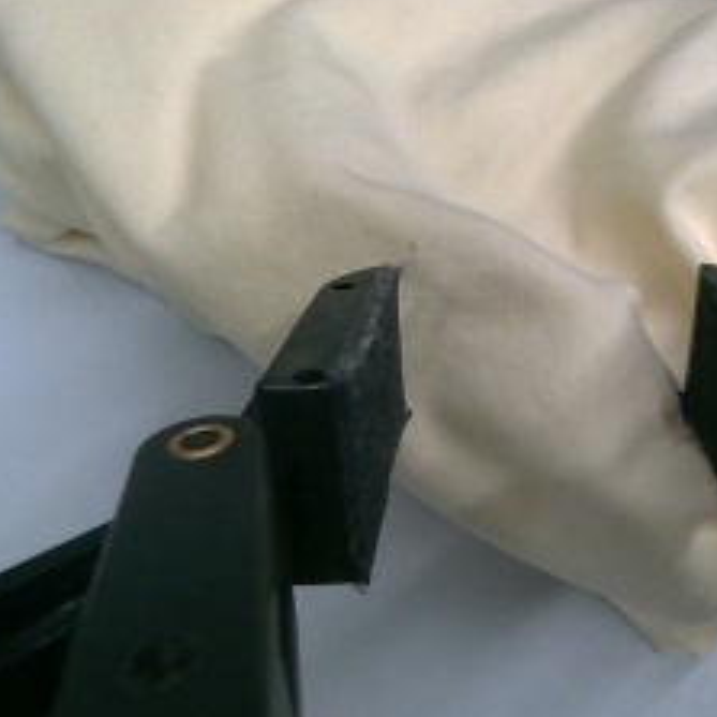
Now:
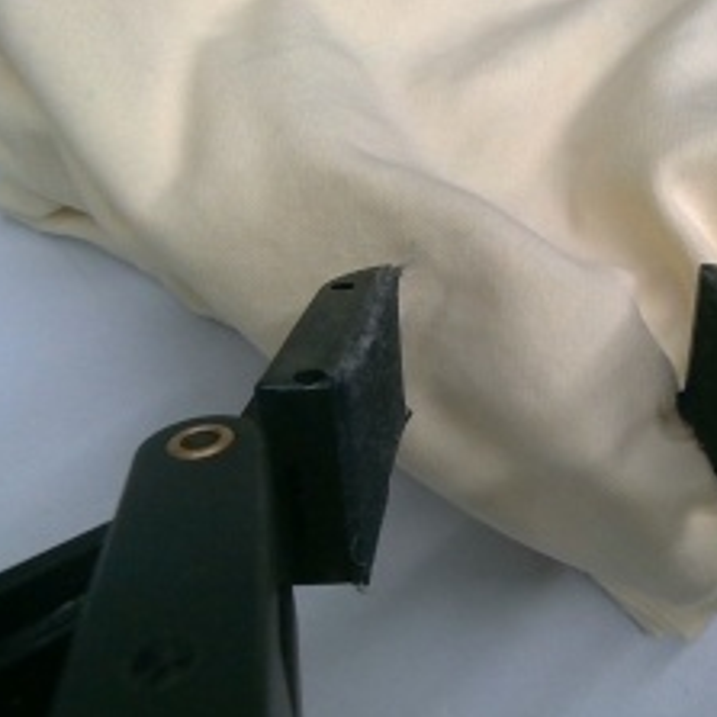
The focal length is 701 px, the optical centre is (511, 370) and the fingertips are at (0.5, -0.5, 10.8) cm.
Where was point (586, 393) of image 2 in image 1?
[588, 403]
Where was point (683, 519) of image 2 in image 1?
[689, 533]
